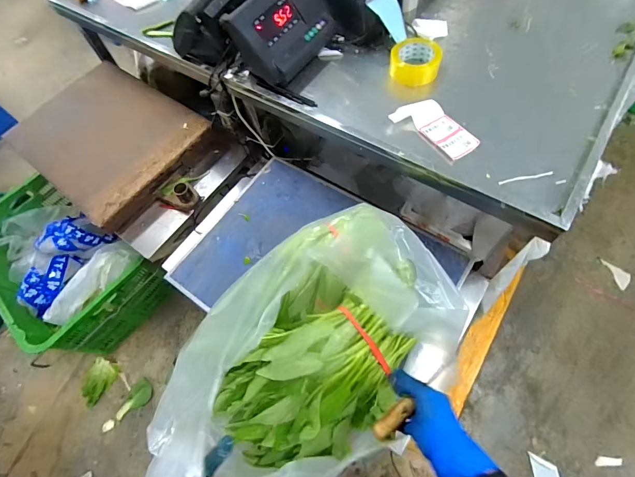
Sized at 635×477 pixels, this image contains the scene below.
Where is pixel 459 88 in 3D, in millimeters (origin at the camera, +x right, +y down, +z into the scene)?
(322, -344, 794)

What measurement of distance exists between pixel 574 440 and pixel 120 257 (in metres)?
1.609

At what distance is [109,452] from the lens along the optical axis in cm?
125.0

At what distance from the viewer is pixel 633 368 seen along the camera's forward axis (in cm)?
131.5

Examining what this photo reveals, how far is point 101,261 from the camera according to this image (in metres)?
1.134

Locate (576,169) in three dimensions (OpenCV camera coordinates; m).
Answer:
(0.483, -0.131, 0.669)

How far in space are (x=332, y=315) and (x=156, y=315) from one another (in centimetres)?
103.1

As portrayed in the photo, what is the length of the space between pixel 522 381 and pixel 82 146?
168.5 centimetres

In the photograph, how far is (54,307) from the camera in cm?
111.4

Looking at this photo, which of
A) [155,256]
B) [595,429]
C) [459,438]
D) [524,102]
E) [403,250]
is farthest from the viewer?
[595,429]

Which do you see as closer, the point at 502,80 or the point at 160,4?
the point at 502,80

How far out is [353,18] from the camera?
82.9 centimetres

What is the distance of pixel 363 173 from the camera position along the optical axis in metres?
1.276

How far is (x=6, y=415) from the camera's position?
1.293m

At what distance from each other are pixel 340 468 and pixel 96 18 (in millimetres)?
1288

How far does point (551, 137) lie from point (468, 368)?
90.8 centimetres

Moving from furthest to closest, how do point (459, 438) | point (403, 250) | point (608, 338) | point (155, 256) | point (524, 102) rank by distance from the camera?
point (608, 338)
point (155, 256)
point (524, 102)
point (403, 250)
point (459, 438)

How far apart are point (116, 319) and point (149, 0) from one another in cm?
106.7

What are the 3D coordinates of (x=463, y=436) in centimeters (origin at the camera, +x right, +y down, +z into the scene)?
(17.0, 23.1, 43.3)

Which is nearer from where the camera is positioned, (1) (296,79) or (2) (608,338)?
(1) (296,79)

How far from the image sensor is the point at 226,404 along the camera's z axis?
0.620 meters

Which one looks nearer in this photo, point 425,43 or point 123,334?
point 425,43

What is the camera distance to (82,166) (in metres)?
1.072
